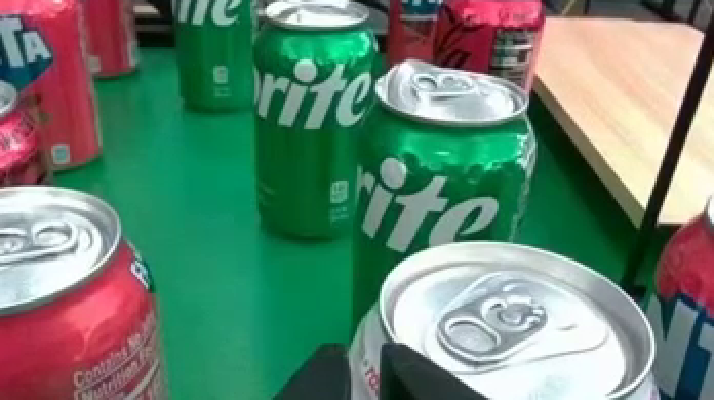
Operator: To swap the red can at column 13, row 316 and the silver pull-tab lid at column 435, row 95, which way should someone at the camera slide the silver pull-tab lid, left or right?
Robot: left
Operator: After a quarter turn counterclockwise, is the silver pull-tab lid below or above the red can at column 13, row 316?
Robot: above
Operator: If the camera were focused on the red can at column 13, row 316, would switching to the silver pull-tab lid mean focusing farther away?
Robot: yes
Operator: Towing the red can at column 13, row 316 and the silver pull-tab lid away from the lens together, is the silver pull-tab lid the trailing one?
Robot: no
